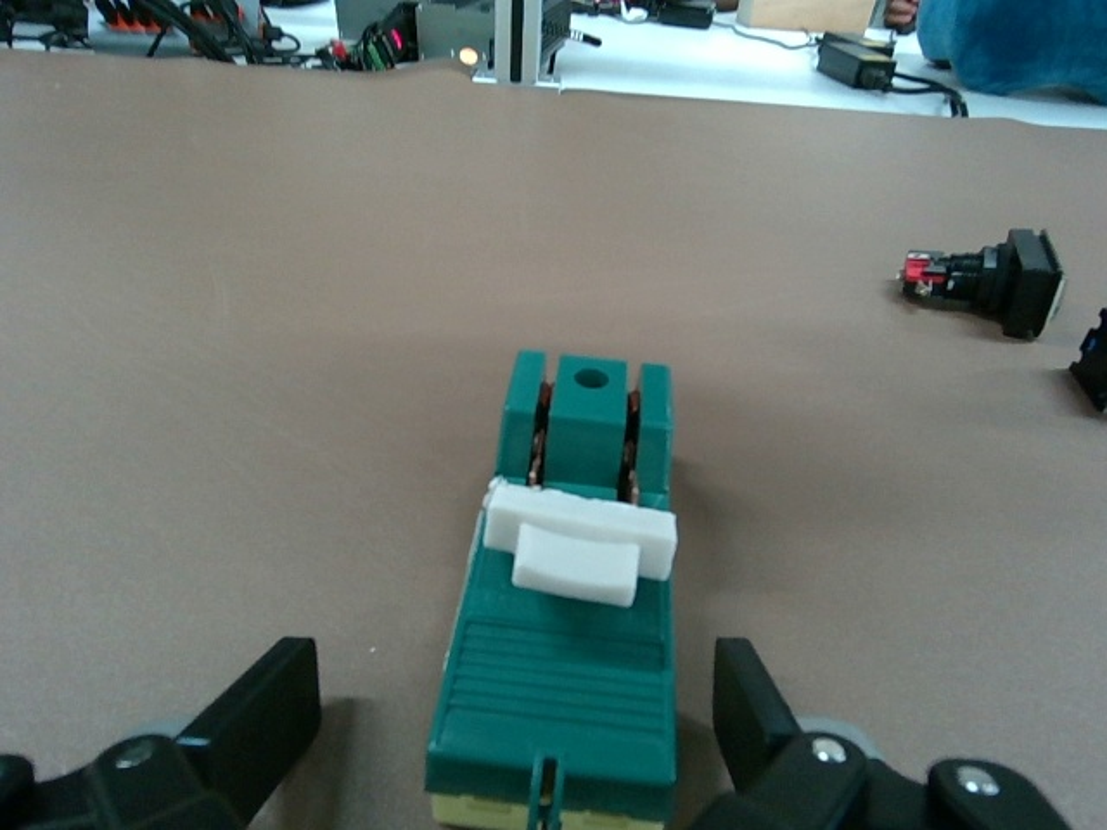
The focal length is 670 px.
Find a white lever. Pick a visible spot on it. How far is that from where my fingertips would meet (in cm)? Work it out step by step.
Where the fingertips would meet: at (516, 675), depth ≈ 16.4 cm
White lever: at (580, 545), depth ≈ 13.0 cm
Ahead = object depth - fingertip depth = 13.0 - 16.4 = -3.4 cm
Right of the fingertips ≈ 1.4 cm
Down from the fingertips ≈ -3.8 cm
Total distance = sqrt(ahead^2 + right^2 + down^2) = sqrt((-3.4)^2 + 1.4^2 + (-3.8)^2) = 5.3 cm
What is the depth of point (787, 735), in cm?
11.3
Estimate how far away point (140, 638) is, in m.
0.159
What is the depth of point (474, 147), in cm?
47.1
